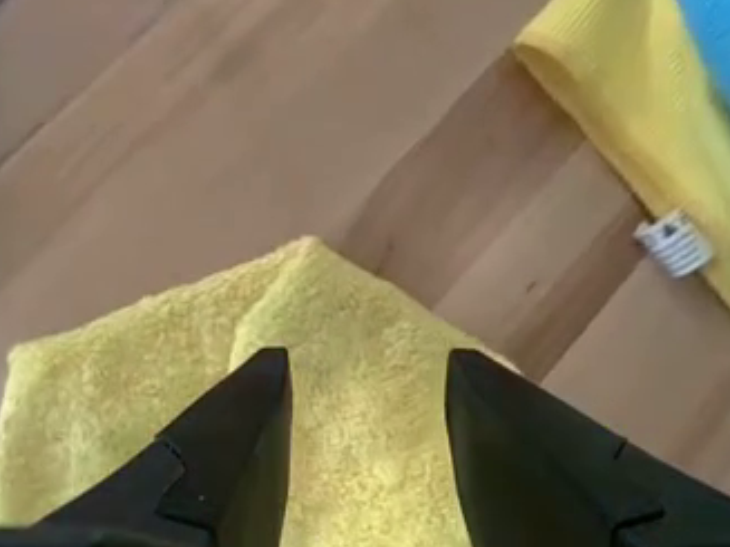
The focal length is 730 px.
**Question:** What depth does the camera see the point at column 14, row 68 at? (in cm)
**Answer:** 23.6 centimeters.

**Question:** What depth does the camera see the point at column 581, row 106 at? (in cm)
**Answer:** 26.2 centimeters.

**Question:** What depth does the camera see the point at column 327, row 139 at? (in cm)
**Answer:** 25.2 centimeters.

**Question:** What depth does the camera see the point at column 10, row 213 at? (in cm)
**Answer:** 22.9 centimeters.

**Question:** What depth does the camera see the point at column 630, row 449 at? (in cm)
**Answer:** 7.6 centimeters.

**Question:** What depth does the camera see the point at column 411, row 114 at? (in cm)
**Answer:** 26.0 centimeters.

